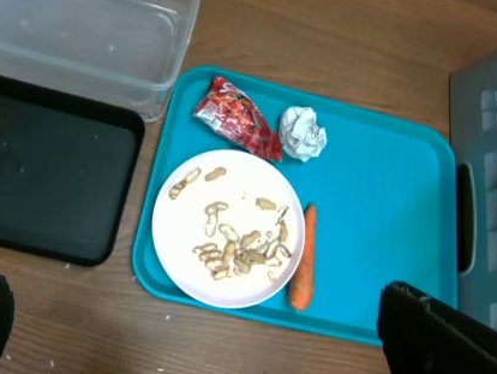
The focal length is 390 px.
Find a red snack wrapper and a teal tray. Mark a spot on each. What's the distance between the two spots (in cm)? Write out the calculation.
Red snack wrapper: pixel (226, 110), depth ~ 50.9 cm
Teal tray: pixel (378, 180), depth ~ 53.7 cm
Offset across the image ~ 23.3 cm
Depth offset = 53.7 - 50.9 = 2.8 cm
Total distance = sqrt(offset across the image**2 + depth offset**2) = sqrt(23.3**2 + 2.8**2) = 23.5 cm
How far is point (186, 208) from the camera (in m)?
0.476
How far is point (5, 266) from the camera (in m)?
0.431
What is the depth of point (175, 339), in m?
0.440
